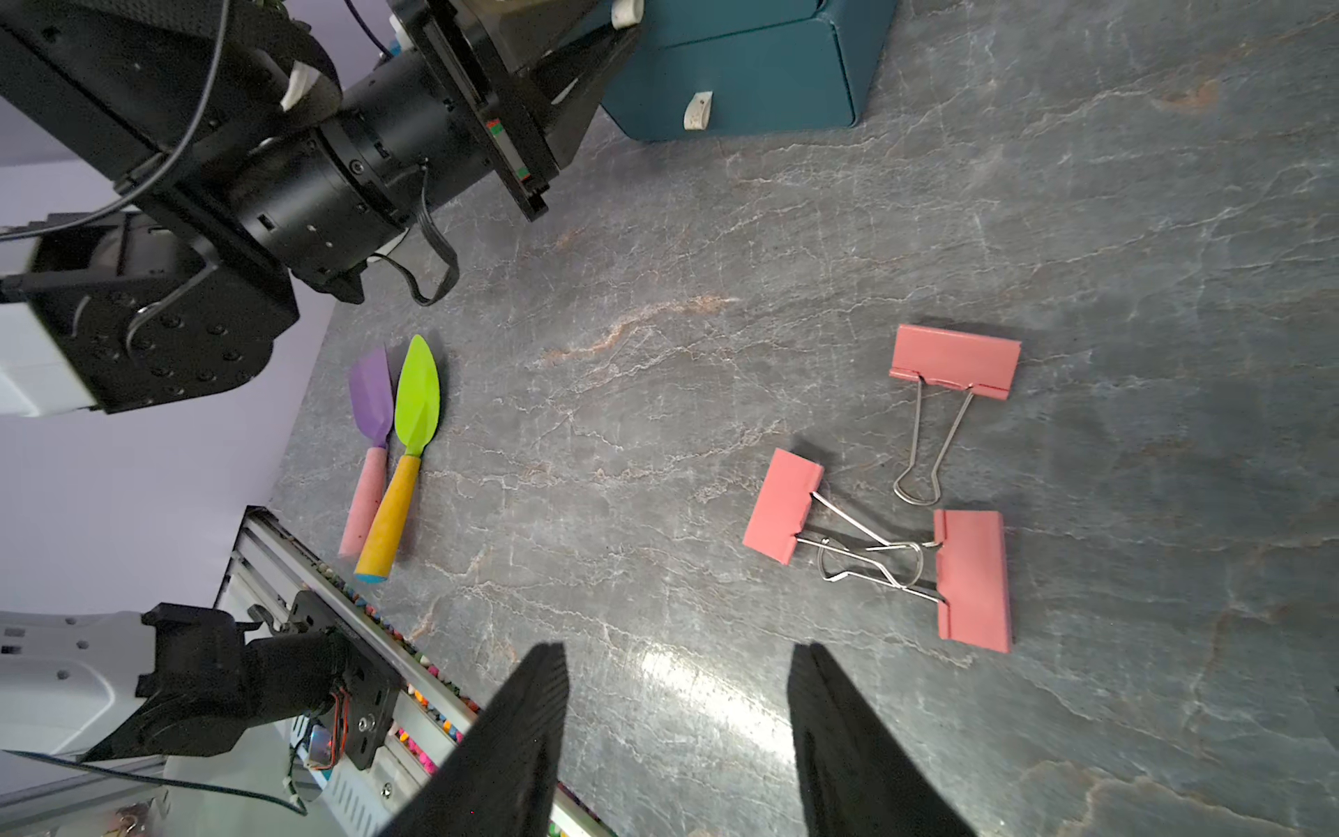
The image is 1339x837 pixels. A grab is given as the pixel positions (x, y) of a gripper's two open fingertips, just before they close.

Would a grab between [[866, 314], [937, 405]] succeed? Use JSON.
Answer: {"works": false, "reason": "slips"}

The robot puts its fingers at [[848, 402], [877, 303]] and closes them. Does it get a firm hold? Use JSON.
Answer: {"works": false, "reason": "misses"}

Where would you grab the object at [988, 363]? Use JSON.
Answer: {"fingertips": [[935, 417], [953, 312]]}

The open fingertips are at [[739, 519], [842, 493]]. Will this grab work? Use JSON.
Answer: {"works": true}

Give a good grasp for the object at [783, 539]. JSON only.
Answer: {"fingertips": [[750, 489], [845, 534]]}

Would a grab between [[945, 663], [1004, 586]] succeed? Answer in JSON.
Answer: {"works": false, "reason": "finger_hits_object"}

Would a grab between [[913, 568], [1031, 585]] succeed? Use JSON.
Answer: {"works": false, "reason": "blocked"}

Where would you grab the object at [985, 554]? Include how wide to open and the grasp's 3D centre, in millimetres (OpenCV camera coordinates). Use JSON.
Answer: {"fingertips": [[958, 490], [994, 674]], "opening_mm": 70, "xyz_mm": [131, 69, 203]}

